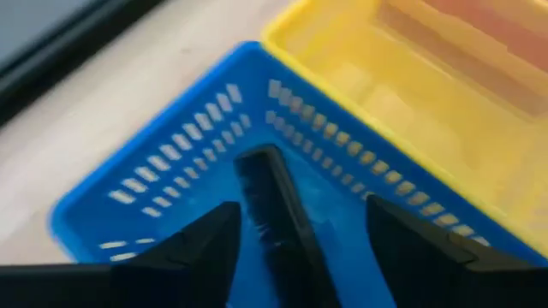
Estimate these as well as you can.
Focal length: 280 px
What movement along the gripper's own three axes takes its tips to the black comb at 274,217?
1.1 centimeters left / 2.6 centimeters down / 3.2 centimeters forward.
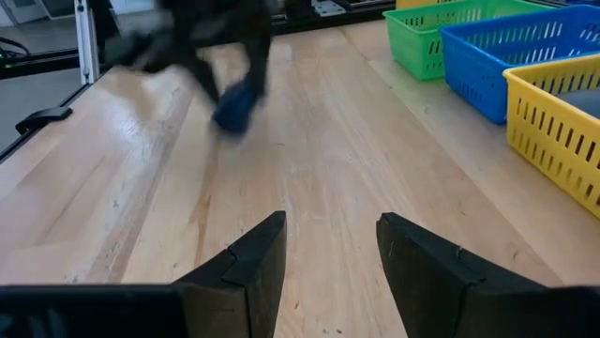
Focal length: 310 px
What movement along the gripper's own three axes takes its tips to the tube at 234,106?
6.4 centimeters left / 1.9 centimeters up / 14.7 centimeters forward.
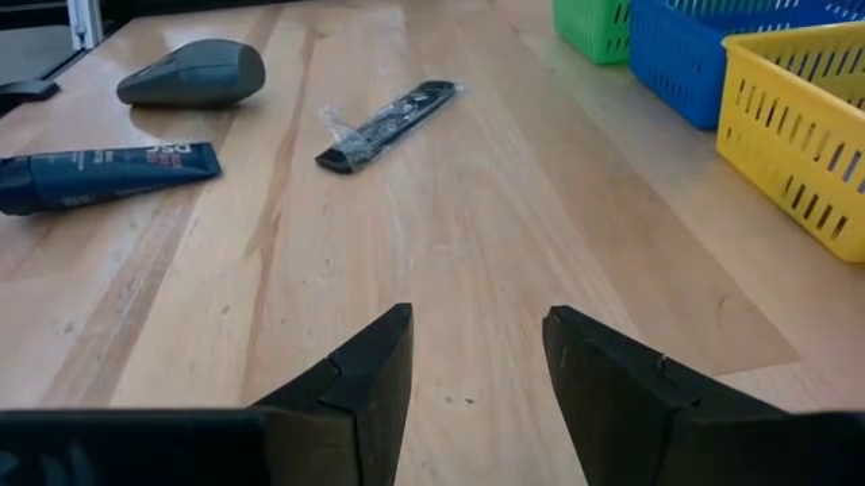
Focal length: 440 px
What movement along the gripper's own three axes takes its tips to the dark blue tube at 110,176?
18.1 centimeters left / 1.0 centimeters up / 13.0 centimeters forward.
